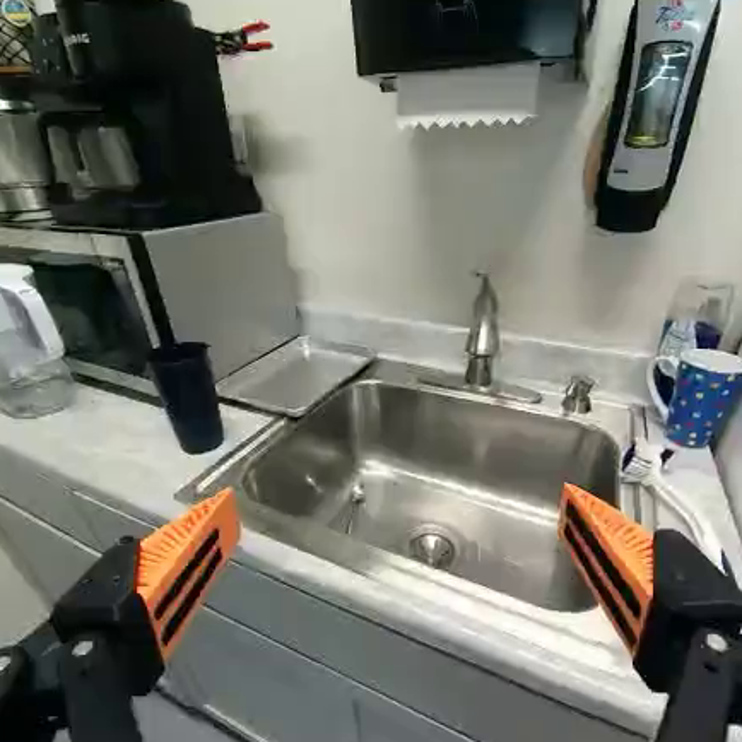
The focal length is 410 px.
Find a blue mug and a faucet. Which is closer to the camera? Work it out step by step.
Blue mug: pixel (698, 402), depth ≈ 60.8 cm
Faucet: pixel (482, 334), depth ≈ 75.5 cm
Depths: 60.8 < 75.5
Answer: blue mug
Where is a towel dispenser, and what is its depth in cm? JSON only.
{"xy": [465, 23], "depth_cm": 48.0}
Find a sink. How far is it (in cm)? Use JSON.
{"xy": [423, 474], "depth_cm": 87.9}
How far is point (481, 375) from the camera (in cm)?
79.0
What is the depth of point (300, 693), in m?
0.665
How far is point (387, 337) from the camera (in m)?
0.954
